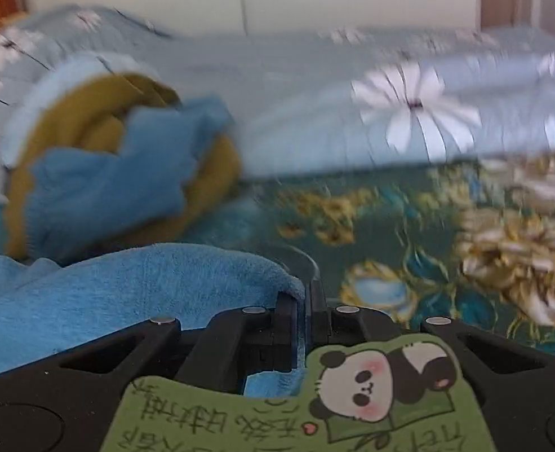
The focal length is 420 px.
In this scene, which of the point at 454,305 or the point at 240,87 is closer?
the point at 454,305

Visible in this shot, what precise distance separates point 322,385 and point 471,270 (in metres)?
0.380

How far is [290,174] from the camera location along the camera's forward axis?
582mm

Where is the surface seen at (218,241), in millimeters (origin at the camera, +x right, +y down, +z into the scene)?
(-69, 19, 487)

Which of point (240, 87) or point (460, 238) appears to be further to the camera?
point (240, 87)

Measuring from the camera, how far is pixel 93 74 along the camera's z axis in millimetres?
530

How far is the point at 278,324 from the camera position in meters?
0.100

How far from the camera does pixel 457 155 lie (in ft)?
1.837

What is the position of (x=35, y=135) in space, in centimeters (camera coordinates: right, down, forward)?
(-32.5, -11.2, 48.6)

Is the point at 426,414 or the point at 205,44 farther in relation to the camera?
the point at 205,44

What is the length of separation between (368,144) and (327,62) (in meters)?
0.488

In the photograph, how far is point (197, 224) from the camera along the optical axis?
0.521 metres

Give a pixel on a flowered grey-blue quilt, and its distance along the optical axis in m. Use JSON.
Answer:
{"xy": [442, 99], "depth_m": 0.610}

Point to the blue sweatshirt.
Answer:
(36, 307)

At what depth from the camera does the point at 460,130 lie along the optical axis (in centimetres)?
54.7

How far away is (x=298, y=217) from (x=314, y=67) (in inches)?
21.42

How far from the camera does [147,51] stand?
4.307 feet

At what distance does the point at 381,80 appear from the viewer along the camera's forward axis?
64.1 cm

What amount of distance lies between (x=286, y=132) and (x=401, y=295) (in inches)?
11.73
